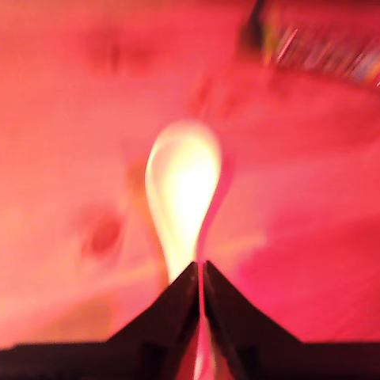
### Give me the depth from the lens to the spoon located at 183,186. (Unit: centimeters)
Approximately 22.9 centimeters.

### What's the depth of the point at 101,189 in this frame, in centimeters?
I'd say 23.7 centimeters.

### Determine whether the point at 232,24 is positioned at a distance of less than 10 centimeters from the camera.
no

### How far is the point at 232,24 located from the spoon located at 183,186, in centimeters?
About 18.4 centimeters.

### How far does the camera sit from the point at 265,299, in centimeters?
Maybe 23.5 centimeters.

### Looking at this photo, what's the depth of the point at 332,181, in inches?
Maybe 11.3 inches.

